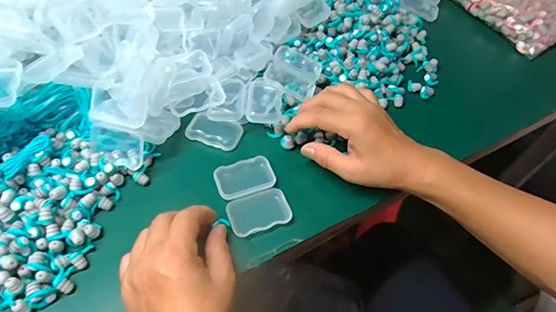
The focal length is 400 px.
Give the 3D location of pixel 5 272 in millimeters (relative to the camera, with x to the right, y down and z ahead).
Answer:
(-212, 90, 310)

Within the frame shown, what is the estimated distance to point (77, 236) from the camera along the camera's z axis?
332mm

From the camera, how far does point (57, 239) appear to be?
1.099ft

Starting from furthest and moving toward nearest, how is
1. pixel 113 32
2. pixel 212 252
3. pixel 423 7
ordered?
pixel 423 7 → pixel 113 32 → pixel 212 252

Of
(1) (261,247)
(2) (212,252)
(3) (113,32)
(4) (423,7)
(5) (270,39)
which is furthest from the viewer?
(4) (423,7)

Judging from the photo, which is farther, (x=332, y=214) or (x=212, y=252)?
(x=332, y=214)

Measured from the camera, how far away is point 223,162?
42.4cm

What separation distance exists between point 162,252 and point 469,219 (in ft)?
0.860

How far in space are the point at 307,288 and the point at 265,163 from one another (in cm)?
47.4

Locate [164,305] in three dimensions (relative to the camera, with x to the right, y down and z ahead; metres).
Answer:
(-0.079, 0.104, 0.277)

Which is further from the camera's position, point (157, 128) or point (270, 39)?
point (270, 39)

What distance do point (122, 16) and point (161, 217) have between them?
234mm

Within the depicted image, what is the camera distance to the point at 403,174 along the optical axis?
0.354 meters

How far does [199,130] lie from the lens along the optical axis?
0.413m

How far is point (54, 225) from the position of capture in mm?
339

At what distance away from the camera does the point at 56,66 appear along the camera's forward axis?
0.377 metres

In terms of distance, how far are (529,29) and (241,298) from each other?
0.647 m

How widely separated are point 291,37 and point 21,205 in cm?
33.5

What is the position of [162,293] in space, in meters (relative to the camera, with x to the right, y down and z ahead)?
(-0.081, 0.097, 0.280)

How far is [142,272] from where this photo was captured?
0.293 metres

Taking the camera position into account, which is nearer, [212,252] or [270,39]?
[212,252]

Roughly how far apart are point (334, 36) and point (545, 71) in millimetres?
341

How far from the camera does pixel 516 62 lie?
0.569m
